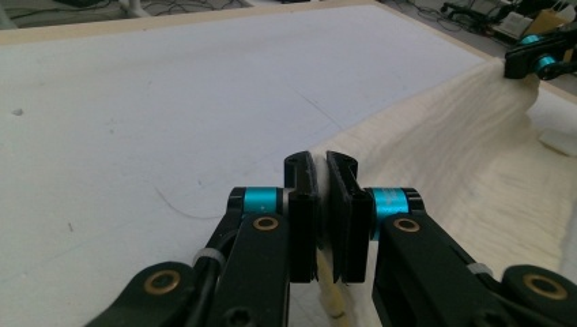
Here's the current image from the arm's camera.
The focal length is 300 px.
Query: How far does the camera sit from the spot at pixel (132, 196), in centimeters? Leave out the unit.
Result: 16.0
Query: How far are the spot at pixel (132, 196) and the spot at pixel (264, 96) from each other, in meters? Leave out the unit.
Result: 0.135
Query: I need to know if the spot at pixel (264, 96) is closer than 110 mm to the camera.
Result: no
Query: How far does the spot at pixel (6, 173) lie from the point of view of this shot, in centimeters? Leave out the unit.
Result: 15.6
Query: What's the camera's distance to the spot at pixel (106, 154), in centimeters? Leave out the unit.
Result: 17.7
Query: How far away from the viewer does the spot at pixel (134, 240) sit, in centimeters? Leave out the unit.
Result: 14.4
